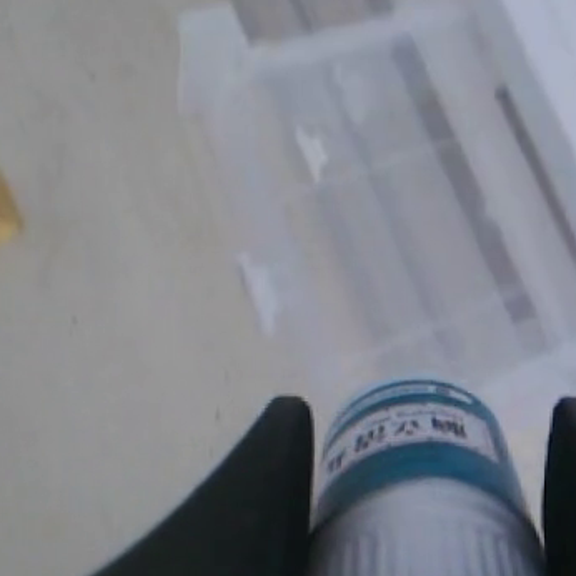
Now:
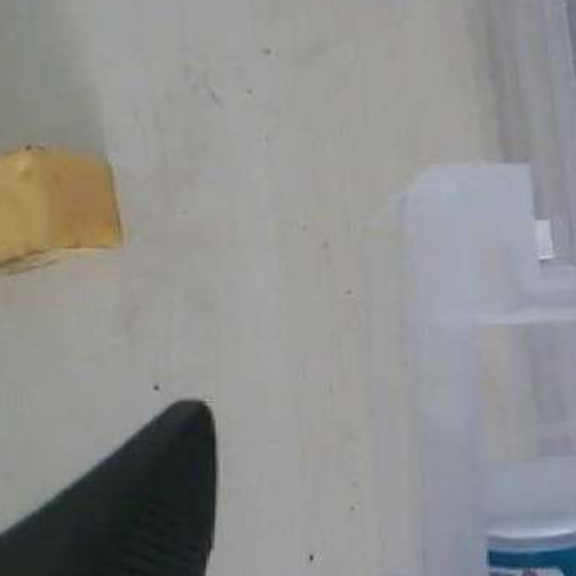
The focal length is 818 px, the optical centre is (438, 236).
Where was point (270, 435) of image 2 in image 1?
[169, 345]
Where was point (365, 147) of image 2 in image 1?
[186, 146]
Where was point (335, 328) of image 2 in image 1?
[197, 267]
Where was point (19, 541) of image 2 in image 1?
on the gripper
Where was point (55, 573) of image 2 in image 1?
on the gripper
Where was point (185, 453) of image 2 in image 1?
on the gripper
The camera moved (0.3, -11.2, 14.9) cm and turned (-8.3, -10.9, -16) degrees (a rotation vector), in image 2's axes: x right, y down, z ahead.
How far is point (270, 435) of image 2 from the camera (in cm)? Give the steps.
Match in image 1: (169, 345)
Lens distortion: small
Without the rotation = (169, 345) rotated by (8.3, 10.9, 16) degrees = (330, 171)
Disparity in y = 171 - 435 = -264 px
Pixels from centre = 171 - 236 = -65 px
Depth = (focal length × move down - pixels from centre × move ahead) / disparity = (818 × (-11.2) - (-65) × 14.9) / (-264) = (-9161.6 - (-968.5)) / (-264) = -8193.1 / (-264) = 31.0 cm
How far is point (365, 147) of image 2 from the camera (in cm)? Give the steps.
Match in image 1: (186, 146)
Lens distortion: small
Without the rotation = (186, 146) rotated by (8.3, 10.9, 16) degrees = (392, -15)
Disparity in y = -15 - 147 = -162 px
Pixels from centre = -15 - 236 = -251 px
Depth = (focal length × move down - pixels from centre × move ahead) / disparity = (818 × (-11.2) - (-251) × 14.9) / (-162) = (-9161.6 - (-3739.9)) / (-162) = -5421.7 / (-162) = 33.5 cm
